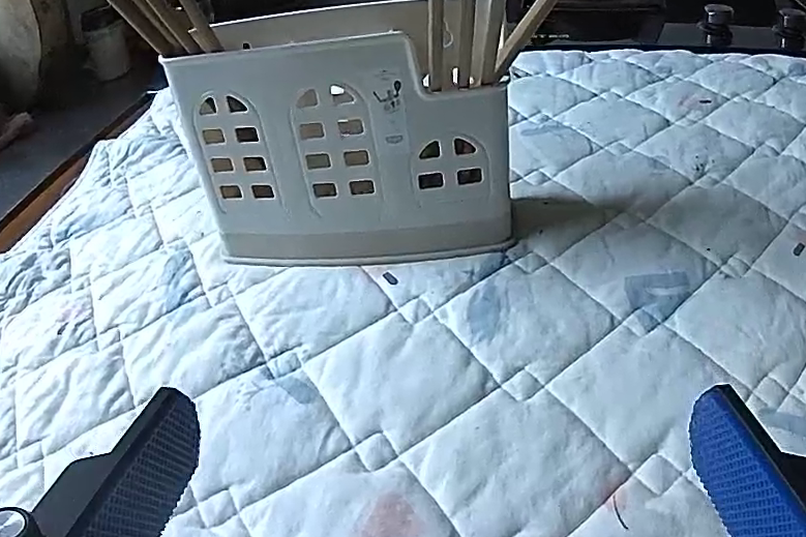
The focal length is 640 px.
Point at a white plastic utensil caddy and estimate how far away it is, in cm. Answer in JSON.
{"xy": [318, 137], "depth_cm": 34.7}
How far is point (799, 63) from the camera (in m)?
0.588
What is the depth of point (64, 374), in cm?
32.5
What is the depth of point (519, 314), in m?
0.340
